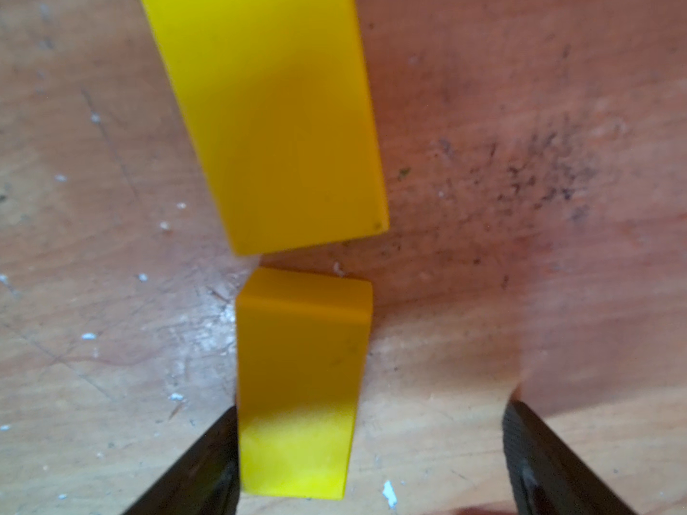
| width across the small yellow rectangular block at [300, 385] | 2.8 cm |
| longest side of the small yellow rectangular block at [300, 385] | 5.7 cm |
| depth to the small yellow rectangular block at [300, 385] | 7.3 cm |
